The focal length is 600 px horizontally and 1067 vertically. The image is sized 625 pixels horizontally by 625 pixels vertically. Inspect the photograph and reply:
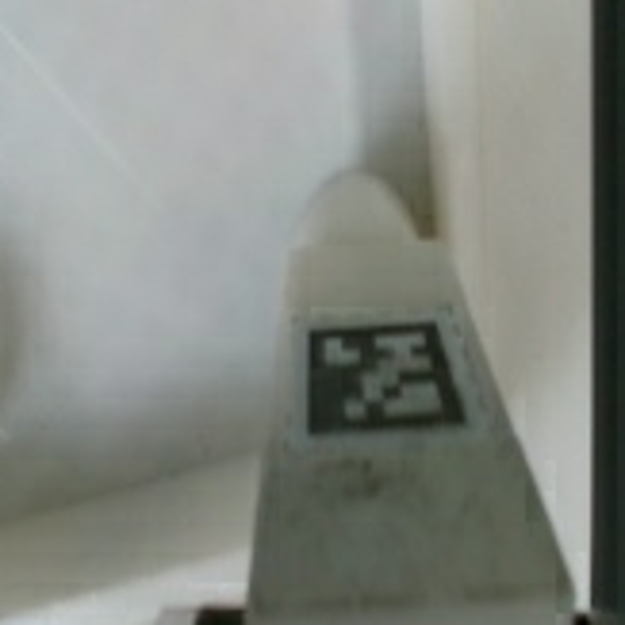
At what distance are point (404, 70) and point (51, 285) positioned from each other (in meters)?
0.084

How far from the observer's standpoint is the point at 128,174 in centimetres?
13.7

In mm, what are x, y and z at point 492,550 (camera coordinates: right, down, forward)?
(19, 14, 62)

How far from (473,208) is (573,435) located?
0.120 ft

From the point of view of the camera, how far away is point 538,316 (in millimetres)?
119

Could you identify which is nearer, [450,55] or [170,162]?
[450,55]

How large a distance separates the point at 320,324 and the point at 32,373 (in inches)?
3.39

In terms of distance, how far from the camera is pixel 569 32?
10.7 centimetres

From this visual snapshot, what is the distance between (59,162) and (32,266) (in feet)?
0.050

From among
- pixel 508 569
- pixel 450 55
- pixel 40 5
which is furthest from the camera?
pixel 40 5

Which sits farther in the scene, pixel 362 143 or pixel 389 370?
pixel 362 143

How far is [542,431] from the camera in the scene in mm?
124

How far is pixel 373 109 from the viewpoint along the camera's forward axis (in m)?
0.135

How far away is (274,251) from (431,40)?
4.4 cm

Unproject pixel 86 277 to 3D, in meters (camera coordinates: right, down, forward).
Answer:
(-0.051, -0.004, 0.142)

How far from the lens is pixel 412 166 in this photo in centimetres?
13.8

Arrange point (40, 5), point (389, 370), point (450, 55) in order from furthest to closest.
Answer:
point (40, 5), point (450, 55), point (389, 370)

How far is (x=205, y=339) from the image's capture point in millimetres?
145

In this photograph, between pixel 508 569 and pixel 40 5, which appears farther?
pixel 40 5

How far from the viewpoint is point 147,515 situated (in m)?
0.142

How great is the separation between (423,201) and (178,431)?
67mm

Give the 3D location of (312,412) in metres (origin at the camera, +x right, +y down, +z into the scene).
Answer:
(0.000, 0.007, 0.077)

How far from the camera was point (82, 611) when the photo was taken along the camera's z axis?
0.129 meters
